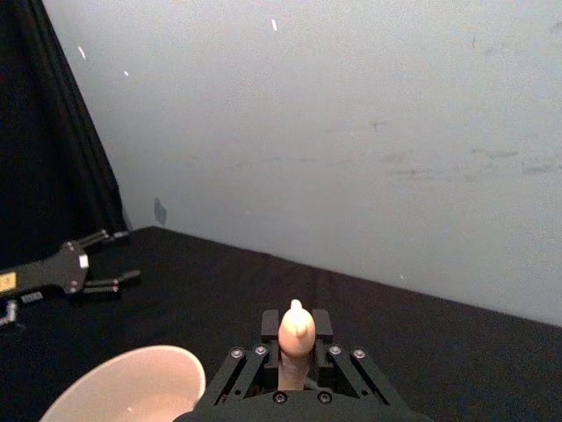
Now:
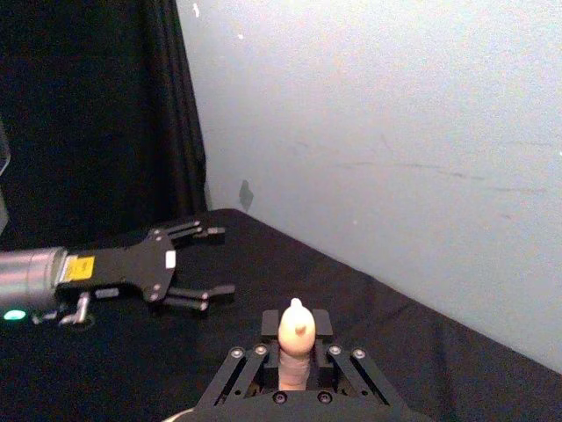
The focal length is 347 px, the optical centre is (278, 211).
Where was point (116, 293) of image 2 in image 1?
[40, 295]
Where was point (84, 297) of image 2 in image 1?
[12, 303]
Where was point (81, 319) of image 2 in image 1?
[11, 319]
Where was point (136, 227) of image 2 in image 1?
hidden
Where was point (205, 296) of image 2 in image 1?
[115, 282]
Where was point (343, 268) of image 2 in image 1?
[246, 253]
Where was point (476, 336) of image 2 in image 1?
[340, 276]
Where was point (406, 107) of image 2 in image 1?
[258, 116]
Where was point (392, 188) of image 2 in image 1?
[265, 179]
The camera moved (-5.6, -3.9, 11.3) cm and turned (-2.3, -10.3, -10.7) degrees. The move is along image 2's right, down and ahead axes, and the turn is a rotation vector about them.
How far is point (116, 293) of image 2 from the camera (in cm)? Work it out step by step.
Same point in image 1: (40, 295)
Lens distortion: small
With the camera's turn undone = (40, 295) rotated by (2.3, 10.3, 10.7) degrees = (115, 238)
Disparity in y = 238 - 293 = -55 px
Pixels from centre = 238 - 211 = 27 px
Depth = (focal length × move down - pixels from centre × move ahead) / disparity = (347 × (-3.9) - 27 × 11.3) / (-55) = (-1353.3 - 305.1) / (-55) = -1658.4 / (-55) = 30.2 cm
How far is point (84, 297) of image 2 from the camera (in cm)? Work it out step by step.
Same point in image 1: (12, 303)
Lens distortion: small
With the camera's turn undone = (12, 303) rotated by (2.3, 10.3, 10.7) degrees = (92, 240)
Disparity in y = 240 - 297 = -57 px
Pixels from centre = 240 - 211 = 29 px
Depth = (focal length × move down - pixels from centre × move ahead) / disparity = (347 × (-3.9) - 29 × 11.3) / (-57) = (-1353.3 - 327.7) / (-57) = -1681 / (-57) = 29.5 cm
